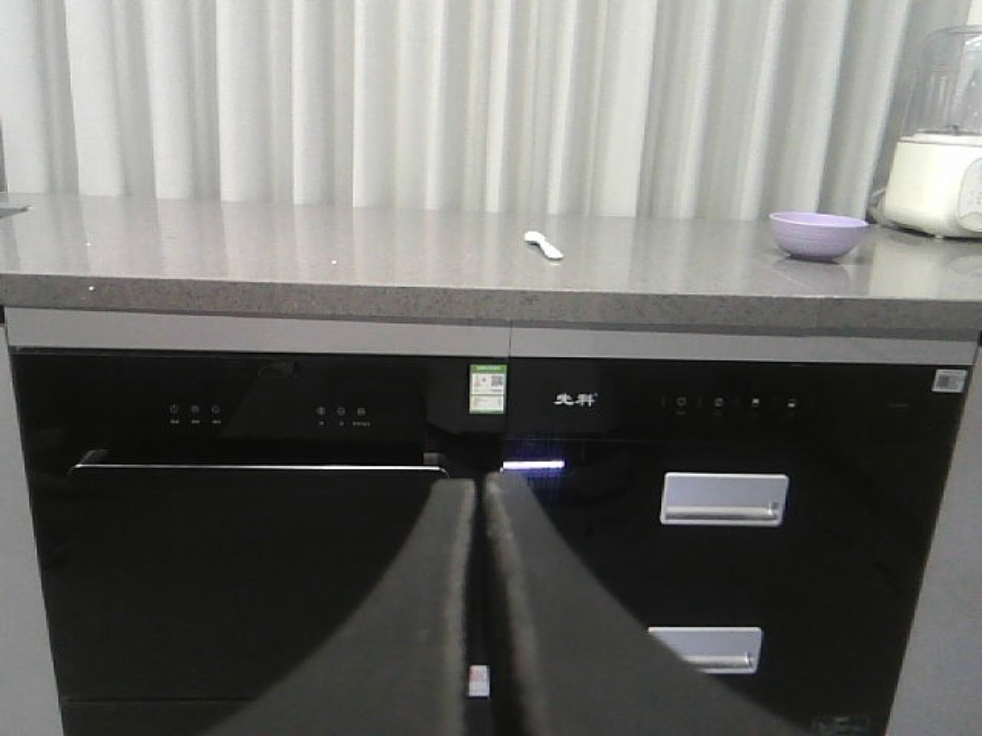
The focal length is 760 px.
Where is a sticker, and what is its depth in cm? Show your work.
Location: (488, 376)
Opposite edges: (488, 364), (488, 413)
Size in pixels = 413 - 364 = 49 px
True size ~ 6.3 cm
Depth = focal length * true size / size in pixels = 760 * 6.3 / 49 = 97.7 cm
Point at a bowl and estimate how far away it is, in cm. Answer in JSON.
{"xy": [813, 236], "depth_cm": 108.7}
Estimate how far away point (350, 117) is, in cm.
145.0
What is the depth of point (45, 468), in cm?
93.4
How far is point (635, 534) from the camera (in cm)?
101.4
